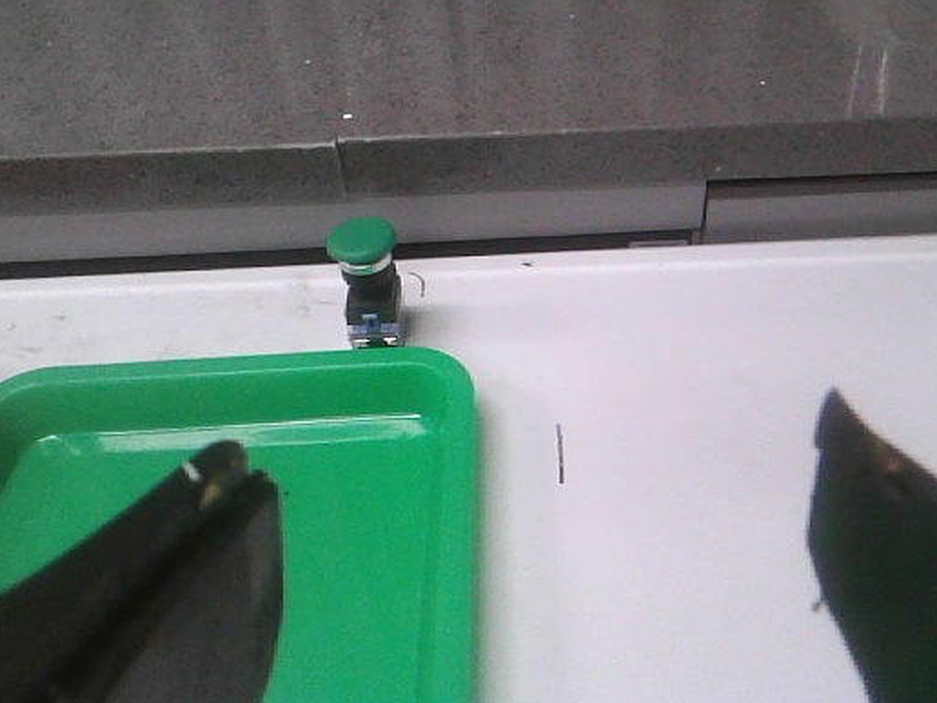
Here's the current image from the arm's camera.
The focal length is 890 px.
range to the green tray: 0.47 m.
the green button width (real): 0.04 m.
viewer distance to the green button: 0.49 m.
